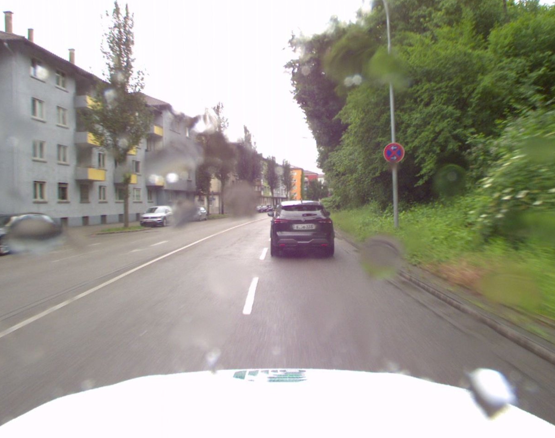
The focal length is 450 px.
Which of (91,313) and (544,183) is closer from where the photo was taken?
(91,313)

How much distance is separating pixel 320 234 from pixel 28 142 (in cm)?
2391

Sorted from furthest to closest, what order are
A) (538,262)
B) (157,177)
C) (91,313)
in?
(157,177)
(538,262)
(91,313)

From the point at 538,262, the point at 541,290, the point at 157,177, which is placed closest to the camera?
the point at 541,290

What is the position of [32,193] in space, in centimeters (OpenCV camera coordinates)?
(-1587, -163, 2813)

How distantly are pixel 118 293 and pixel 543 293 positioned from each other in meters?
6.31

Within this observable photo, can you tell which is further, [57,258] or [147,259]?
[57,258]

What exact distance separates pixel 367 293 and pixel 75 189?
30.6 meters

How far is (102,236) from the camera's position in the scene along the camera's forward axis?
24.8 meters

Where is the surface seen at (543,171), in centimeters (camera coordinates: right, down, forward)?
(515, -93, 879)

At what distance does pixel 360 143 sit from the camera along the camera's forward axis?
20.3m

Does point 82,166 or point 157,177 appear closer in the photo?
point 82,166

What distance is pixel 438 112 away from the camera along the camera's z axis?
1722cm

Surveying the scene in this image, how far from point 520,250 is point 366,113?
38.9ft

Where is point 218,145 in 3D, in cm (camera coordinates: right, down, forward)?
(-693, -834, 5071)

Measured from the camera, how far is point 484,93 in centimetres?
1806

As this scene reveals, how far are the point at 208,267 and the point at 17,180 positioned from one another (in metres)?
21.9

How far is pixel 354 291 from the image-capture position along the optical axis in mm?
7809

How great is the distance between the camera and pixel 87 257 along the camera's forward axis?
1338 centimetres

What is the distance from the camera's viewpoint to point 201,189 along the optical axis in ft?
201

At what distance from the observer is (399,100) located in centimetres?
1955

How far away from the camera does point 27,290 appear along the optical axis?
321 inches

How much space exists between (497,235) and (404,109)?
10331 mm
